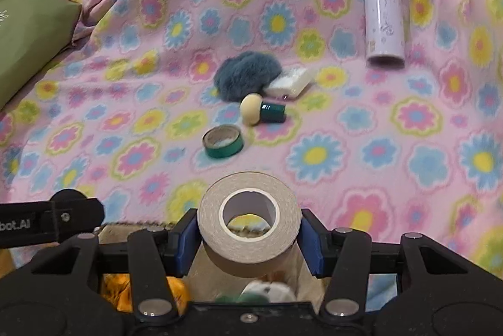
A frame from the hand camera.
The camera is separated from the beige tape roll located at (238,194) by 13.6 centimeters.
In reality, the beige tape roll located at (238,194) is 4.1 centimeters wide.
